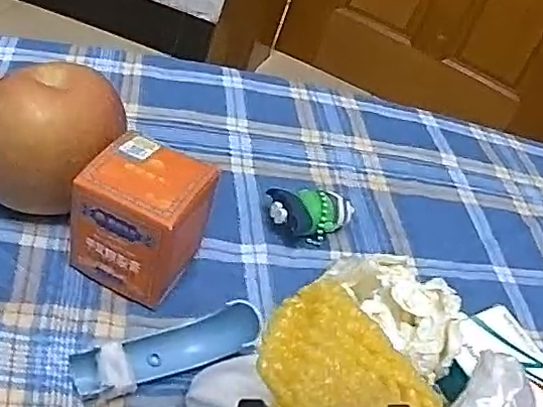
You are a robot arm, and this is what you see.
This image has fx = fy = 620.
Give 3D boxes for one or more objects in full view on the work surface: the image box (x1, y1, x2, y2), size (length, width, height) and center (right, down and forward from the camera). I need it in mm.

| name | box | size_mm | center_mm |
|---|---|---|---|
| orange box | [70, 132, 220, 308] | [50, 39, 49] | [-53, 10, 246] |

